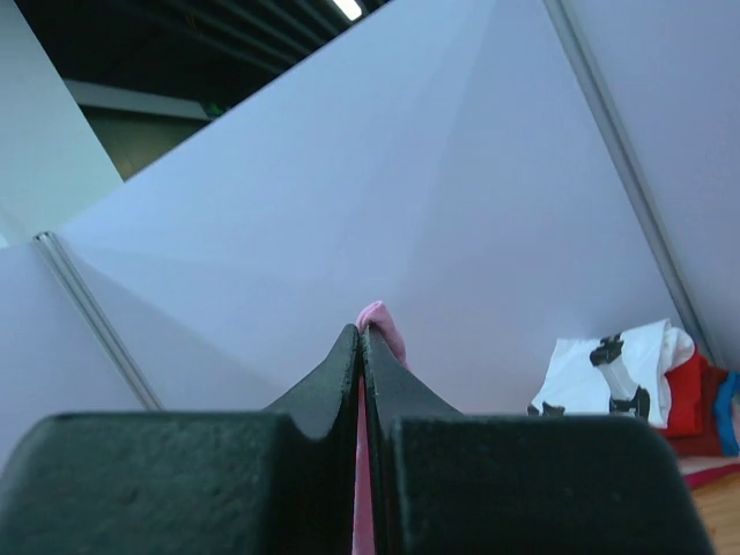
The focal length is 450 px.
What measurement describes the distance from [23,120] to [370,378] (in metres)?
1.799

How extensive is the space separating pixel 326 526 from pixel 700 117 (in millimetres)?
880

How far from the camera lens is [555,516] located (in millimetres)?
29

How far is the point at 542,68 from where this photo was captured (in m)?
0.793

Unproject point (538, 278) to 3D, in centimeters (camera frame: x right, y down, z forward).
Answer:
(34.3, 0.5, 88.4)

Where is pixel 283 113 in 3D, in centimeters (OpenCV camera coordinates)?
(-16.5, -32.8, 90.8)

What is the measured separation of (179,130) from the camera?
13.841 feet

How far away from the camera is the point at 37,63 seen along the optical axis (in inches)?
60.49

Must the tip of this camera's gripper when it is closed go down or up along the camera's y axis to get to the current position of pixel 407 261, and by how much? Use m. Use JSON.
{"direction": "up", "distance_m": 0.049}

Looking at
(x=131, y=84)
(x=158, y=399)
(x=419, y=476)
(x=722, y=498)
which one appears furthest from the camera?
(x=131, y=84)

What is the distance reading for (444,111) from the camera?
844mm

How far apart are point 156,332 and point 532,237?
2.951 ft

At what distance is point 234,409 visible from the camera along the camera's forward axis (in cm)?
111.2

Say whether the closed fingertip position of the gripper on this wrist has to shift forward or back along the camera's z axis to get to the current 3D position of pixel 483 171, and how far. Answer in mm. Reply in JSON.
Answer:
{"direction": "forward", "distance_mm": 707}

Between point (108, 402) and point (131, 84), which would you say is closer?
point (108, 402)

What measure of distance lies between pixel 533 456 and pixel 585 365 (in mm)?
903

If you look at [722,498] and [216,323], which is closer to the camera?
[722,498]

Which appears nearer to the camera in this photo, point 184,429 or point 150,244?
point 184,429

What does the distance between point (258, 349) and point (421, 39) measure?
74.4 cm

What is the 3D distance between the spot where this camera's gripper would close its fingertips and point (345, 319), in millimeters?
847

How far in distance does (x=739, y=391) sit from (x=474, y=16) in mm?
777

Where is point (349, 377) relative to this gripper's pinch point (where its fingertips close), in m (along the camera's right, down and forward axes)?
(-0.002, 0.002, -0.051)

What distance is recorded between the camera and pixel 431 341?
96.2cm

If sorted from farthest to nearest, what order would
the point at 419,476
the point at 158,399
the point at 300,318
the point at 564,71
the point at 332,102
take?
the point at 158,399 > the point at 300,318 > the point at 332,102 > the point at 564,71 > the point at 419,476

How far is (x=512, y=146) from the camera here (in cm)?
83.5

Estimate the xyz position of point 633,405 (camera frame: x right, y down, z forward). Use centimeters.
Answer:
(42.5, 20.5, 70.1)

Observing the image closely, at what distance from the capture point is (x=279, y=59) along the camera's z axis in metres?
4.703
